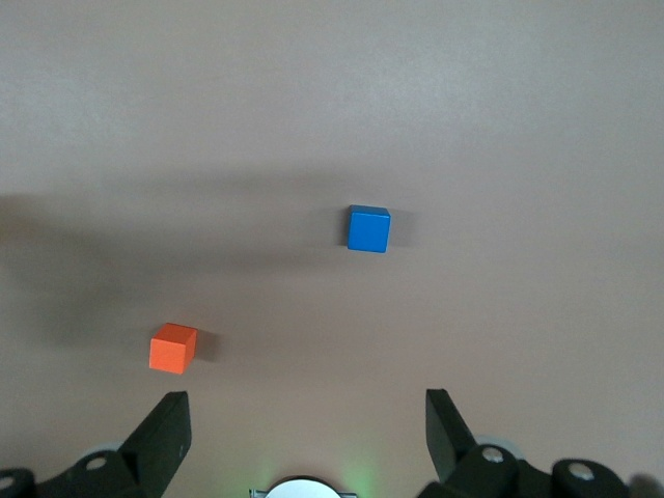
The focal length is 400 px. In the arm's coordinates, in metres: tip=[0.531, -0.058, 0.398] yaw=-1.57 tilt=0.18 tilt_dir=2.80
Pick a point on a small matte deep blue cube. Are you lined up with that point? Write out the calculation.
Small matte deep blue cube: pixel (369, 222)
Spot straight below the gripper: (340, 210)
Gap right in the picture: about 0.038 m
Gap up in the picture: about -0.006 m
Picture right, in the arm's axes = (cos(yaw), sin(yaw)) = (cos(-1.57), sin(-1.57)) = (0.001, -1.000)
Picture up, in the arm's axes = (-sin(yaw), cos(yaw)) = (1.000, 0.001)
Move = gap right * picture right + gap up * picture up = 0.038 * (0.001, -1.000) + (-0.006) * (1.000, 0.001) = (-0.006, -0.038) m
Target = tip + move = (0.531, -0.058) + (-0.006, -0.038) = (0.525, -0.096) m
Distance to move = sqrt((-0.006)^2 + (-0.038)^2) = 0.038 m
Lined up (within 0.02 m)? 0.038 >= 0.02, so no
